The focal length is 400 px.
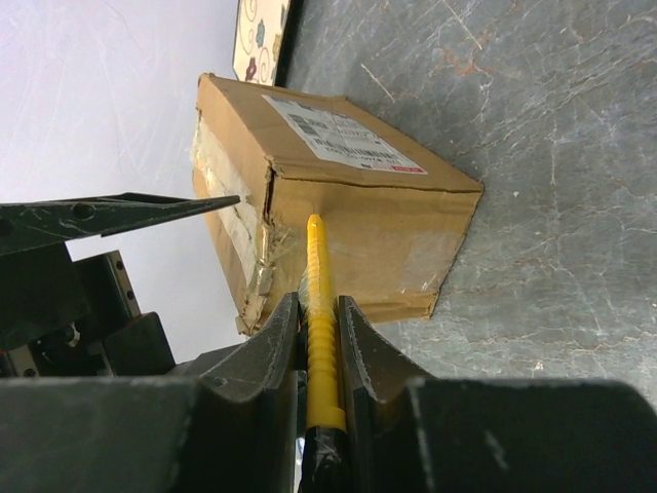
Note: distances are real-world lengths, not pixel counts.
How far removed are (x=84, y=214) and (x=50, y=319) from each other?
0.05m

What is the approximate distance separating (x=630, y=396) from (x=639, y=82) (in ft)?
0.63

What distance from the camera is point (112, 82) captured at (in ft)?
2.08

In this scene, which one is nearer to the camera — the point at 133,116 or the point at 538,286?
the point at 538,286

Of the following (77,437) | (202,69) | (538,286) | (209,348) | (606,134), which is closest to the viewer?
(77,437)

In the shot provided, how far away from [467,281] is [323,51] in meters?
0.30

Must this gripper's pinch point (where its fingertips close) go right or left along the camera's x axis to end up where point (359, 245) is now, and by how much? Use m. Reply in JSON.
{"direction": "right", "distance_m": 0.021}

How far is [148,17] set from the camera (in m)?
0.64

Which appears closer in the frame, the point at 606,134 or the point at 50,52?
the point at 606,134

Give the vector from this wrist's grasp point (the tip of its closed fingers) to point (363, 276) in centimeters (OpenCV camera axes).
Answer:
(2.5, -0.3, 9.6)

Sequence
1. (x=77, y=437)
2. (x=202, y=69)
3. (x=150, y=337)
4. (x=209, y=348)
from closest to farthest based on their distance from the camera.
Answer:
1. (x=77, y=437)
2. (x=150, y=337)
3. (x=202, y=69)
4. (x=209, y=348)

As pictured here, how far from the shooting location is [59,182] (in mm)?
617

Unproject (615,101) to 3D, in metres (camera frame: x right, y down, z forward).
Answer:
(0.129, -0.066, 0.178)

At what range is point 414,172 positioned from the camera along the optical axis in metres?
0.24

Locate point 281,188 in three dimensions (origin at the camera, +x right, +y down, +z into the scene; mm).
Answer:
(-21, -28, 190)

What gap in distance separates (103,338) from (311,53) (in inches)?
14.55

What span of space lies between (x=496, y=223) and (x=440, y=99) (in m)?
0.10

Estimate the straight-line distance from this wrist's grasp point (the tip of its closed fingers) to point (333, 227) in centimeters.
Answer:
7.3

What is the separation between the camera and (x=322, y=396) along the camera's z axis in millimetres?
93

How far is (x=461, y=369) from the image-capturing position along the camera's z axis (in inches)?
10.80

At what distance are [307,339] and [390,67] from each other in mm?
275

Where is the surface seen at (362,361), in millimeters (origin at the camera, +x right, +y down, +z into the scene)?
(8, 24, 86)

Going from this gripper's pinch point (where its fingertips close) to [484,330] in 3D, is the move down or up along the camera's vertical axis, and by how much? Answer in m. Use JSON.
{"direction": "down", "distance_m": 0.032}

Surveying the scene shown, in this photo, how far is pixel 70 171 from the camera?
2.041ft

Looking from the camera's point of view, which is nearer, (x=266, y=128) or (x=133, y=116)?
(x=266, y=128)

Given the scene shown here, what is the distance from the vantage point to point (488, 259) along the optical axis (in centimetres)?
24.7

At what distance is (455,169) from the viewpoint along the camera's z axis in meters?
0.25
